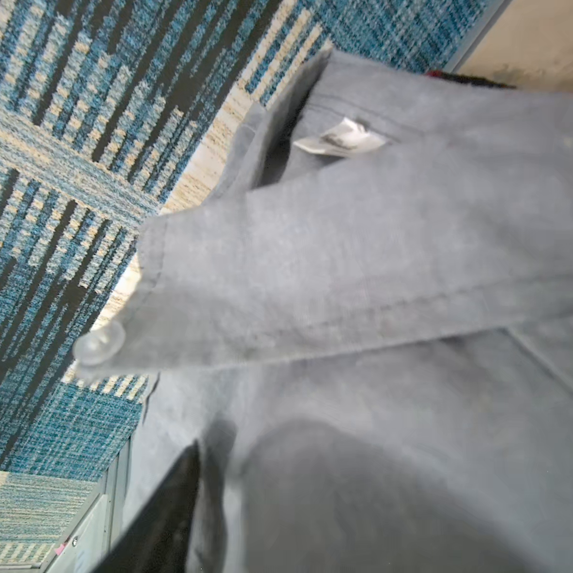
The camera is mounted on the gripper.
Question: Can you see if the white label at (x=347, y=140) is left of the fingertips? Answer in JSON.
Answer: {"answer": false}

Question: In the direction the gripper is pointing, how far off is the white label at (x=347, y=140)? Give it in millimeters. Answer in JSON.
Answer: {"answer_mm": 66}

